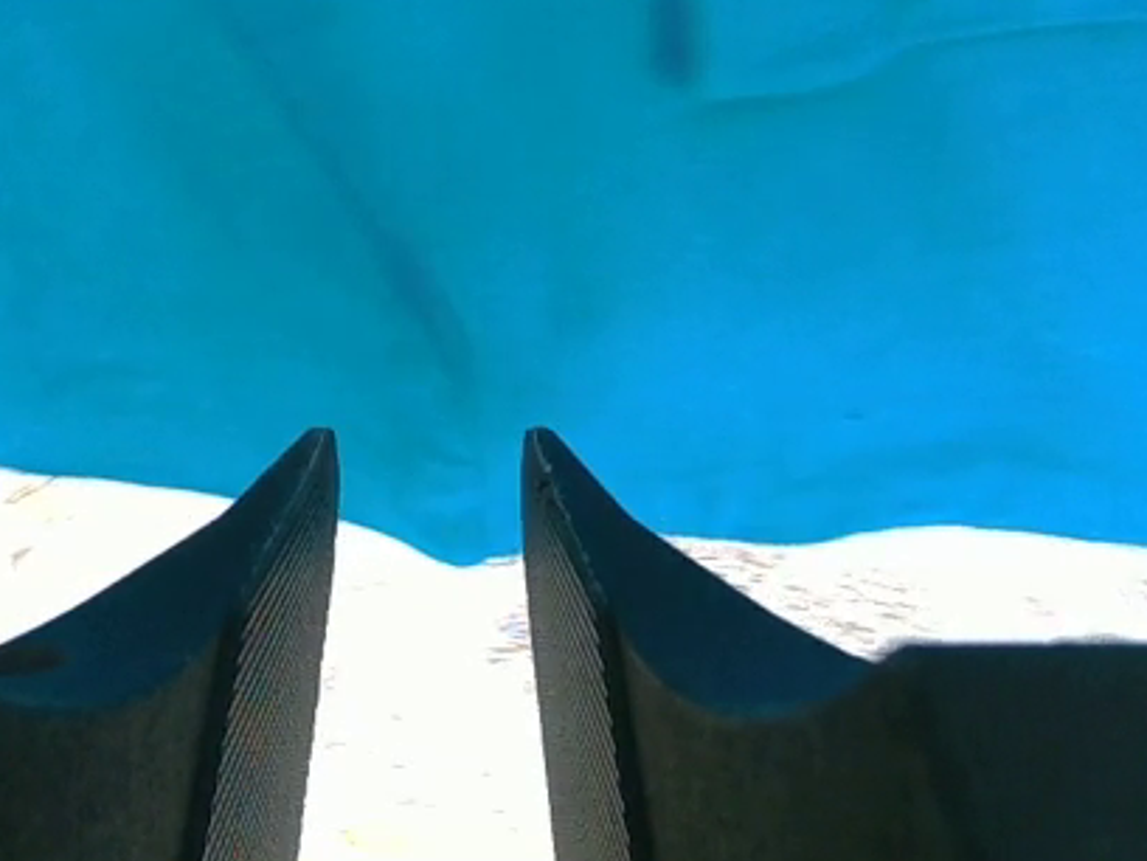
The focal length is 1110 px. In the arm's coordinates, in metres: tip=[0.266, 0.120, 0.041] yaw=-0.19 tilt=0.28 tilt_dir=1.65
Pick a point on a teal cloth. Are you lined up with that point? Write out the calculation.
Teal cloth: pixel (757, 57)
Where the gripper would land: (442, 329)
Error right in the picture ~ 0.040 m
Error up in the picture ~ 0.047 m
Picture right, in the arm's axes = (cos(yaw), sin(yaw)) = (cos(-0.19), sin(-0.19)) = (0.982, -0.189)
Picture up, in the arm's axes = (-sin(yaw), cos(yaw)) = (0.189, 0.982)
Move = error right * picture right + error up * picture up = 0.040 * (0.982, -0.189) + 0.047 * (0.189, 0.982) = (0.048, 0.039) m
New position = tip + move = (0.266, 0.120) + (0.048, 0.039) = (0.314, 0.159) m
Distance to move = sqrt(0.048**2 + 0.039**2) = 0.062 m
Lined up (within 0.02 m)? 0.062 >= 0.02, so no
